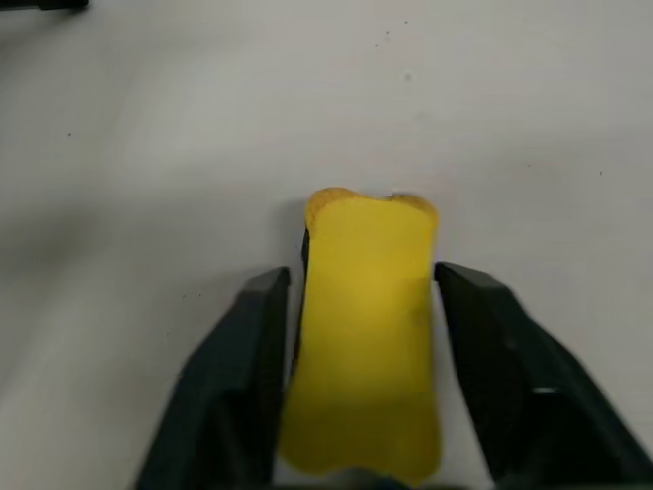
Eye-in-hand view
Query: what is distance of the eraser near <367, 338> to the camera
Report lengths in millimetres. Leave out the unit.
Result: 90
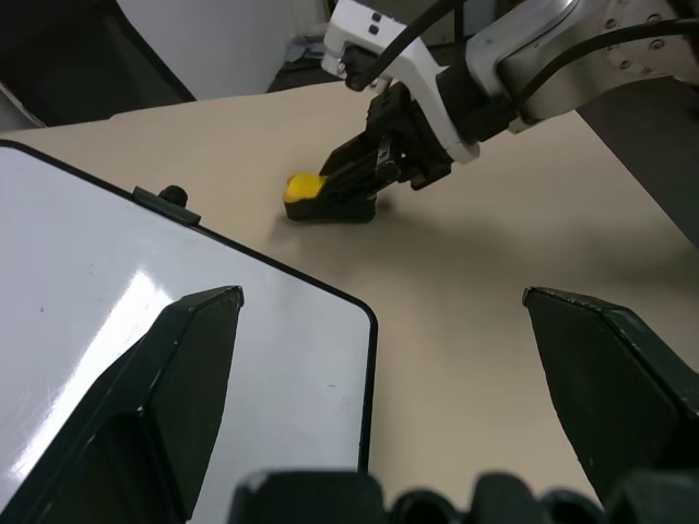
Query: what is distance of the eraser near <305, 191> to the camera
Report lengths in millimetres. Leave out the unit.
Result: 329
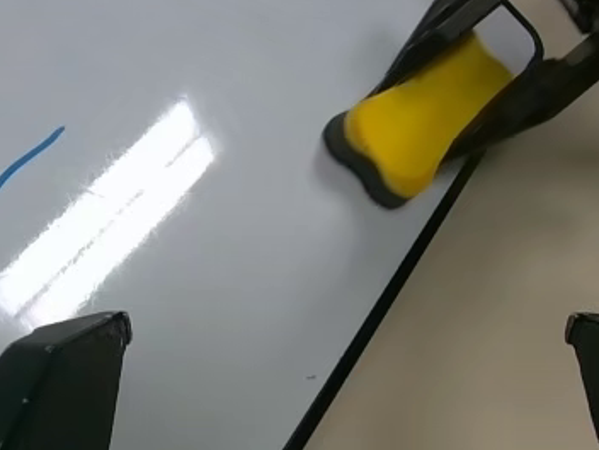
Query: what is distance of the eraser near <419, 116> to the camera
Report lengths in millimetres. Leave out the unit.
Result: 225
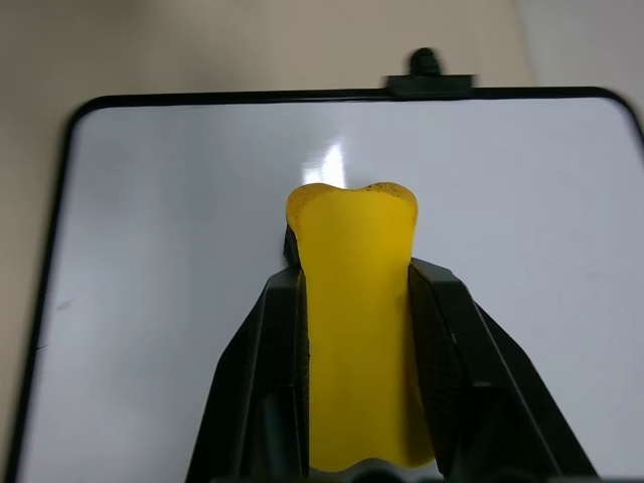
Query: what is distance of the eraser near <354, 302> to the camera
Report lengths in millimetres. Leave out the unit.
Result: 91
